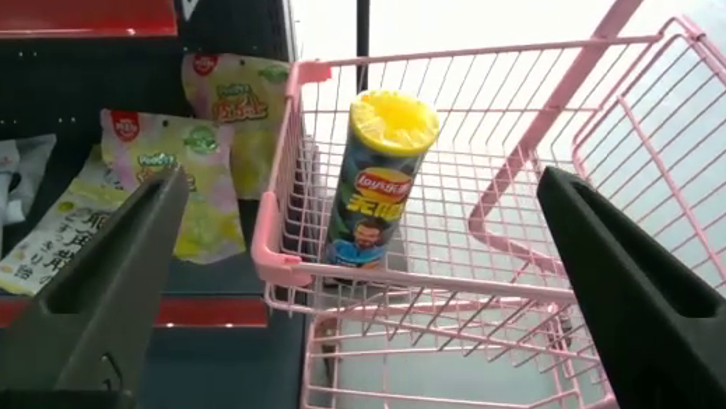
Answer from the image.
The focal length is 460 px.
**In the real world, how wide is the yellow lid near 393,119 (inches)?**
2.6 inches

